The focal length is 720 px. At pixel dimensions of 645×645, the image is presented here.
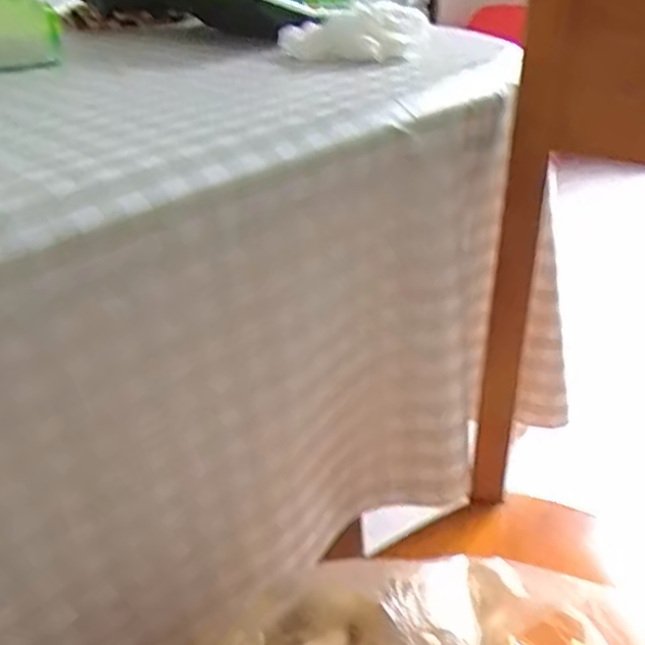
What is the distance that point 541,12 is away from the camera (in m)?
0.459

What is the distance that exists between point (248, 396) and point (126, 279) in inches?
4.01

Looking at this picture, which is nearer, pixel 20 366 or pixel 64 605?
pixel 20 366

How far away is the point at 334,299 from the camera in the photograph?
413 mm

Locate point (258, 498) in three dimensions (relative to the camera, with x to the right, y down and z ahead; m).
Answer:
(-0.037, 0.103, 0.419)

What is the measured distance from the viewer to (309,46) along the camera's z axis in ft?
1.771

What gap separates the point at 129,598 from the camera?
1.254 feet

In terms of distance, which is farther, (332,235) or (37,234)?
(332,235)

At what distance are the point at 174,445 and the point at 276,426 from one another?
69 mm

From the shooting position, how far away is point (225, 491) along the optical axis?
1.310ft

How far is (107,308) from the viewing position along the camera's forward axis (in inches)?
12.52

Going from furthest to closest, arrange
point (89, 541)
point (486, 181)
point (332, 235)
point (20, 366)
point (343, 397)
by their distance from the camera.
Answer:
point (486, 181), point (343, 397), point (332, 235), point (89, 541), point (20, 366)

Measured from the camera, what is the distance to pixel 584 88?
46.4cm

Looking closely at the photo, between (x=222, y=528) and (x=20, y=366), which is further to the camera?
(x=222, y=528)

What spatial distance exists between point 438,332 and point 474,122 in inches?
5.49

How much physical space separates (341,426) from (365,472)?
5.8cm

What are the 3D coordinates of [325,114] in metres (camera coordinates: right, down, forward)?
(0.001, -0.121, 0.419)

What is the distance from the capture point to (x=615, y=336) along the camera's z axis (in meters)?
0.747

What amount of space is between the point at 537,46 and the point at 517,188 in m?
0.090

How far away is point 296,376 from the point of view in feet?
1.351

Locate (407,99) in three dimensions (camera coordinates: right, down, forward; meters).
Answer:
(0.055, -0.144, 0.462)

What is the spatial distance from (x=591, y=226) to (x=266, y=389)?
0.451 meters

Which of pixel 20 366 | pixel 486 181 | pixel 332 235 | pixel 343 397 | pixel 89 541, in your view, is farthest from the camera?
pixel 486 181
